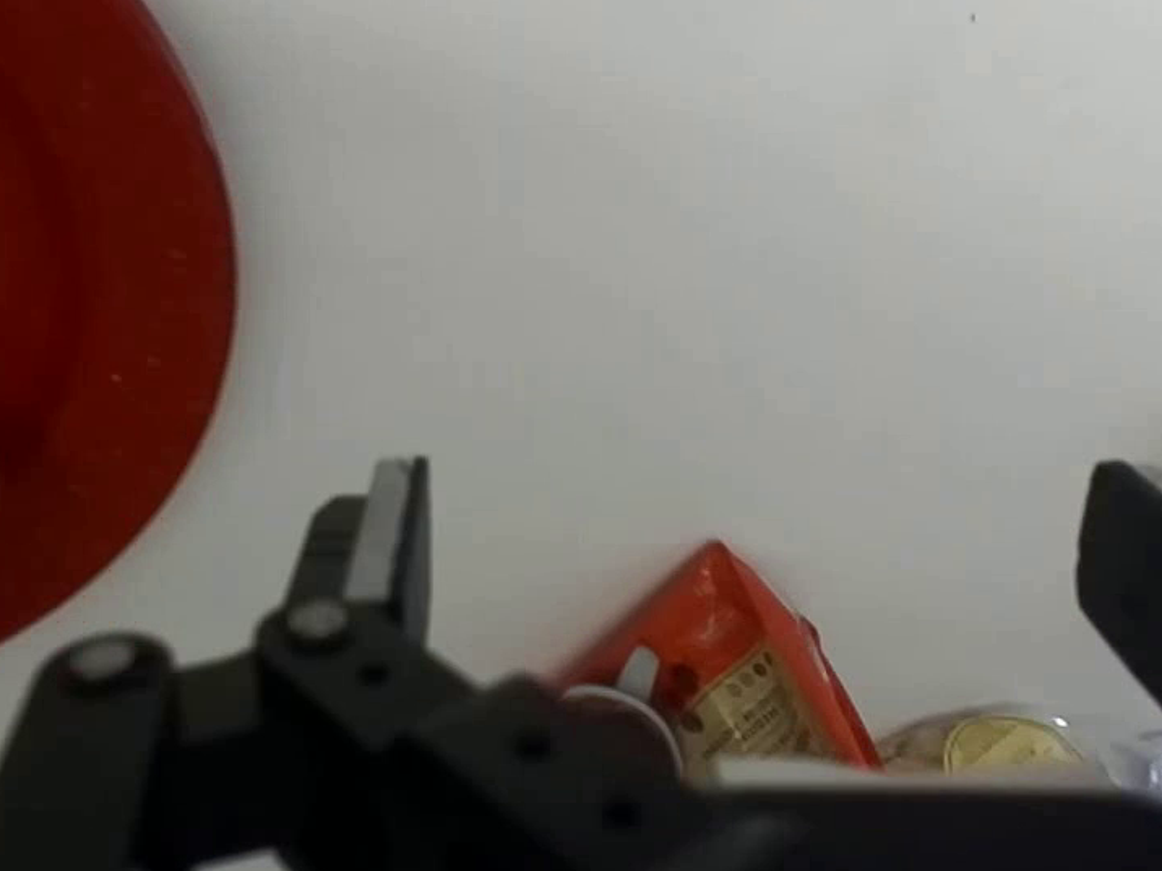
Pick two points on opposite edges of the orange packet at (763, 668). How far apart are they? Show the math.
Real span ≈ 6.2 cm
Edges: (685, 751), (809, 622)
Span in pixels = √((809 - 685)² + (751 - 622)²) = 179 px
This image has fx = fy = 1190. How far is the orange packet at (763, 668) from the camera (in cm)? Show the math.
Depth = focal length × real span / span in pixels = 1190 × 6.2 / 179 = 41.2 cm
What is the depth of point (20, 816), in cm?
8.9
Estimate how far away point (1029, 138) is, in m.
0.376
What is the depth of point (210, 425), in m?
0.345
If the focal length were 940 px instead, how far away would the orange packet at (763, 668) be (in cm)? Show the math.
Depth = focal length × real span / span in pixels = 940 × 6.2 / 179 = 32.6 cm
